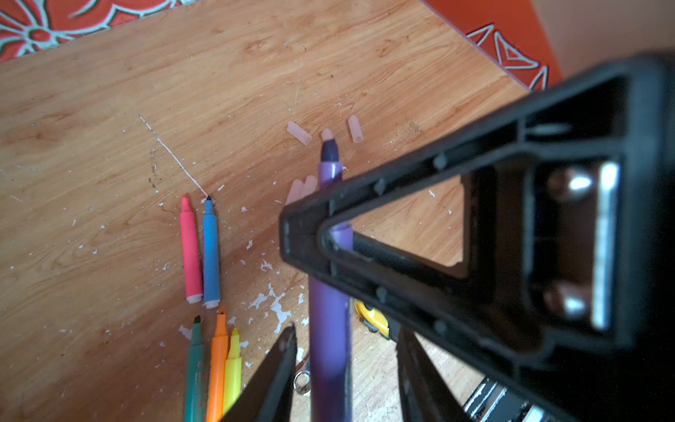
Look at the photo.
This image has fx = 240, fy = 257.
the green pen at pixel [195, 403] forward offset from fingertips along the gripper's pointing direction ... 5.9cm
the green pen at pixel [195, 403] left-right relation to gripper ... left
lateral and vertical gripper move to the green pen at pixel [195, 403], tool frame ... 13.6cm left, 16.6cm down
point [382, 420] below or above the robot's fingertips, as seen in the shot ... below
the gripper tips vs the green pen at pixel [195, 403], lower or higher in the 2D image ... higher
